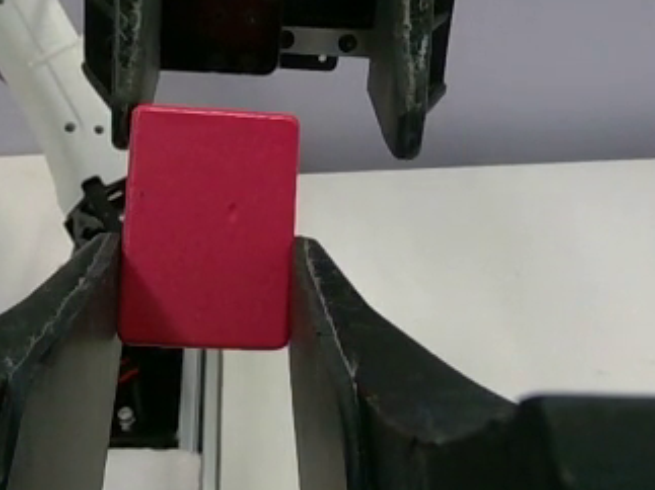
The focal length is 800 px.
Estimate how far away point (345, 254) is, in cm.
70.0
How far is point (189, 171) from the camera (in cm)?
14.1
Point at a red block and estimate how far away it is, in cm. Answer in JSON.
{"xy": [211, 175], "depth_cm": 14.1}
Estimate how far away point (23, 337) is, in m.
0.094
